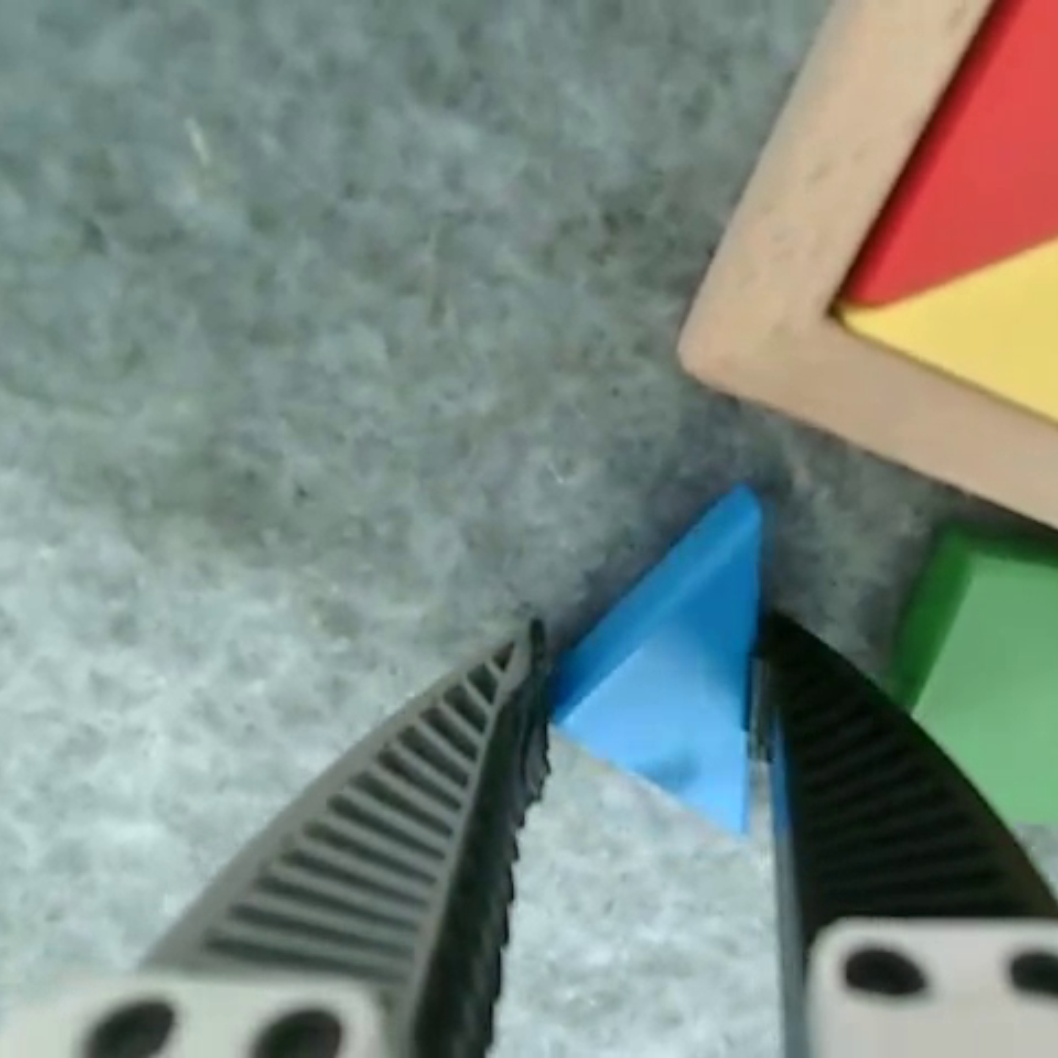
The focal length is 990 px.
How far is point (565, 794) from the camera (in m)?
0.130
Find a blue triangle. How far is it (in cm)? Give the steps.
Pixel: (673, 673)
Edge pixels: (566, 651), (751, 660)
Apparent span = √((751 - 566)² + (660 - 651)²) = 185 px
True span ≈ 2.2 cm
Depth = focal length × true span / apparent span = 990 × 2.2 / 185 = 11.8 cm
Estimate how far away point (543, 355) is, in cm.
10.1
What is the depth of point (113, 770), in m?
0.122
